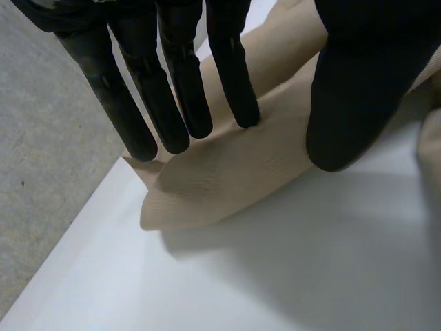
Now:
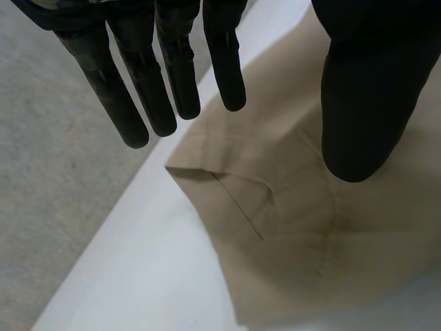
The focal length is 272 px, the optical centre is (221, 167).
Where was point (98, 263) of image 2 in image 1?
[46, 291]
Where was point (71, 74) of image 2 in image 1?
[21, 85]
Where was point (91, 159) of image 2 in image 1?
[44, 176]
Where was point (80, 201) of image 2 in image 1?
[29, 222]
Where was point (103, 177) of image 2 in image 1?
[57, 195]
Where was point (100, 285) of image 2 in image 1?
[44, 316]
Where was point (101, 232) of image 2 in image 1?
[53, 254]
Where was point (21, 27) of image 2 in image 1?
out of view
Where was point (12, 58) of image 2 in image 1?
out of view
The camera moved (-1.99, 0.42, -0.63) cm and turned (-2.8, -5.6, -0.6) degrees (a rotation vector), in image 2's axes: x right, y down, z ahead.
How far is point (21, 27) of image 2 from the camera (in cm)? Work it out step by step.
Match in image 1: out of view, so can't triangulate
Depth ≈ 42.4 cm
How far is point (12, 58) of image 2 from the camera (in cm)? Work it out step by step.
Match in image 1: out of view, so can't triangulate
Depth ≈ 42.0 cm
